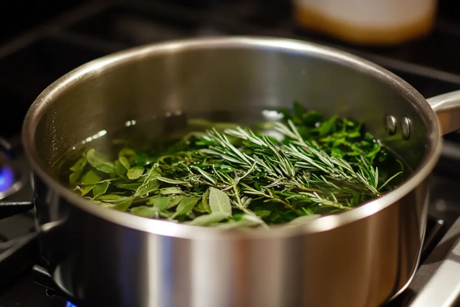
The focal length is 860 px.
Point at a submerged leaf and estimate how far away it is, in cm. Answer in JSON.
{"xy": [100, 161], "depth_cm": 47.5}
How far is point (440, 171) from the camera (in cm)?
55.5
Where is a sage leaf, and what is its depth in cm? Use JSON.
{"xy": [243, 222], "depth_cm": 38.8}
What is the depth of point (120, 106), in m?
0.507
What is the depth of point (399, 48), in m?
0.606
